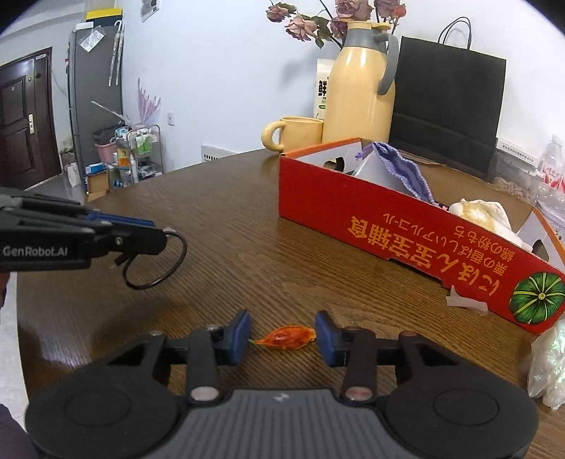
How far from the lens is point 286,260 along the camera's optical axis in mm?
233

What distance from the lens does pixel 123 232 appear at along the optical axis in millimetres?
133

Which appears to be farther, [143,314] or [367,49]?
[367,49]

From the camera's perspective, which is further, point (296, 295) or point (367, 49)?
point (367, 49)

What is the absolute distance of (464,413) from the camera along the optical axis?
0.04 metres

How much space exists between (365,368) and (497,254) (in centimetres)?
18.0

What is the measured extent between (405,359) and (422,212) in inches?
6.07

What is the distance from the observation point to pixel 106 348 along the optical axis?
5.56 inches

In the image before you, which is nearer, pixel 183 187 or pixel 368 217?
pixel 368 217

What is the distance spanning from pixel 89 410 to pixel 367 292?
198 mm

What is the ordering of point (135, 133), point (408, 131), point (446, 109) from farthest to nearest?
point (135, 133) → point (408, 131) → point (446, 109)

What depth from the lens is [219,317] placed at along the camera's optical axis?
175 millimetres

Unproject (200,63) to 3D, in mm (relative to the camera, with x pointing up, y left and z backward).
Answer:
(954, 413, -1003)

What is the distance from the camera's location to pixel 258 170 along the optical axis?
0.44m

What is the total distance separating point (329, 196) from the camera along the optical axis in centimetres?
24.0

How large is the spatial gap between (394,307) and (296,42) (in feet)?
2.91

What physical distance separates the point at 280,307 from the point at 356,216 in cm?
11.0

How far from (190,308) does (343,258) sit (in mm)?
140

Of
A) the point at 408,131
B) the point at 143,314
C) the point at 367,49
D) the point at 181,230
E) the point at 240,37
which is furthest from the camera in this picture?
the point at 240,37

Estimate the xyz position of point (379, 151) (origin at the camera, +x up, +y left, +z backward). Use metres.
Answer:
(0.099, -0.093, -0.228)

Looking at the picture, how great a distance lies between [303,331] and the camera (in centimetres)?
15.7

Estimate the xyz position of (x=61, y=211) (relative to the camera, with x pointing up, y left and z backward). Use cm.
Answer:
(2.8, 14.2, -12.2)

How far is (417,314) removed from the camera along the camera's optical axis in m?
0.18
